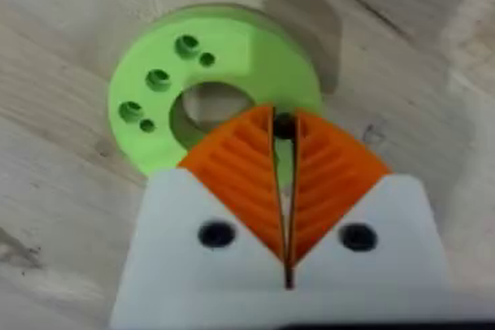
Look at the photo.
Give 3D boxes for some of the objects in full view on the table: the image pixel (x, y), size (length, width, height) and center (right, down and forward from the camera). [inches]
- green plastic ring: [244, 49]; [3.4, 2.2, 0.8]; [-0.7, -1.5, 7.9] in

